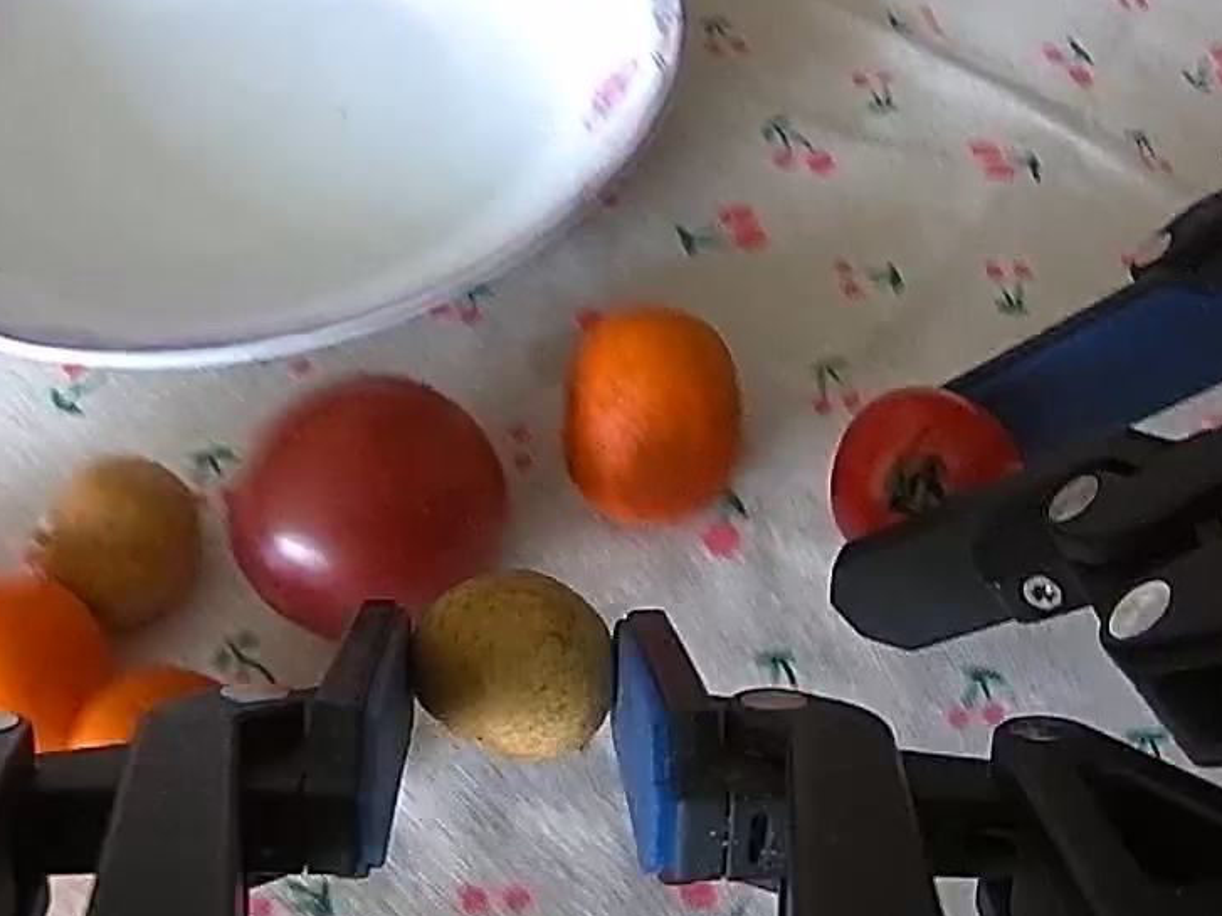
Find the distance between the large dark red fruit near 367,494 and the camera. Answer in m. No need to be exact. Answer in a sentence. The camera sees the large dark red fruit near 367,494 at a depth of 0.17m.
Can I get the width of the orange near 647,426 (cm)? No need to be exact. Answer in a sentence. From the image, the width of the orange near 647,426 is estimated at 3cm.
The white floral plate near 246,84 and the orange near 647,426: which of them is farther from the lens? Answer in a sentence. In this photo, of the white floral plate near 246,84 and the orange near 647,426, the more distant one is the white floral plate.
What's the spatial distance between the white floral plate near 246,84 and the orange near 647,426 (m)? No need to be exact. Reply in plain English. Straight-line distance, the white floral plate near 246,84 to the orange near 647,426: 0.13m.
